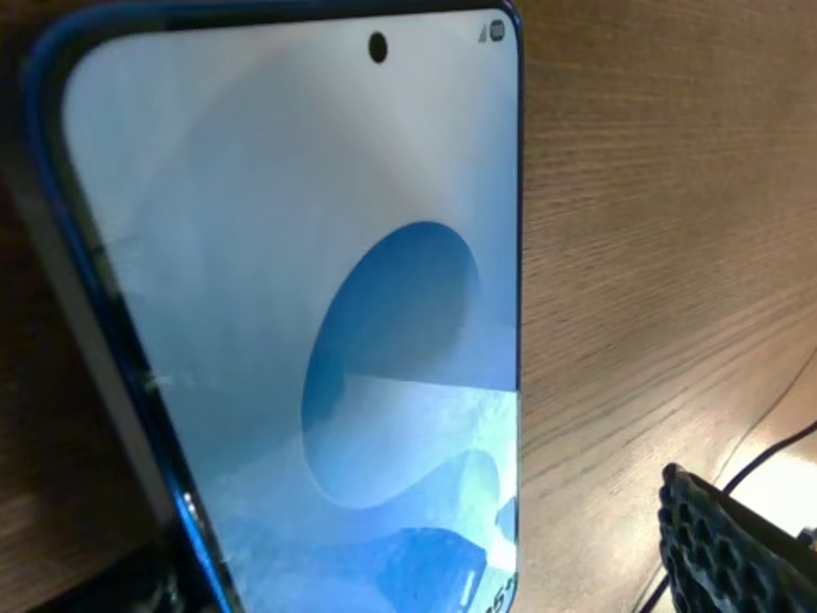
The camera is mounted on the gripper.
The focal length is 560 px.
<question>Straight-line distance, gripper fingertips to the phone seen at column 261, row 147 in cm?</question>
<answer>About 6.5 centimeters straight-line.</answer>
